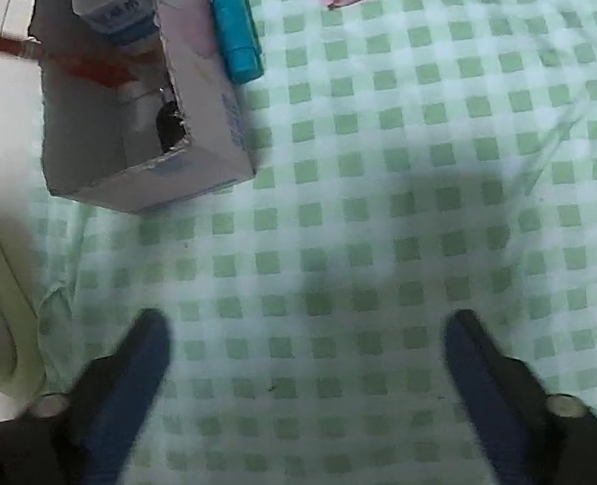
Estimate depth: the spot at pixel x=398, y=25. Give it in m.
0.286 m
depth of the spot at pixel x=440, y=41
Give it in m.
0.279 m
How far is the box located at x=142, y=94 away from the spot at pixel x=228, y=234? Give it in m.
0.134 m
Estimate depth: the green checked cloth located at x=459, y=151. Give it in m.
0.276 m
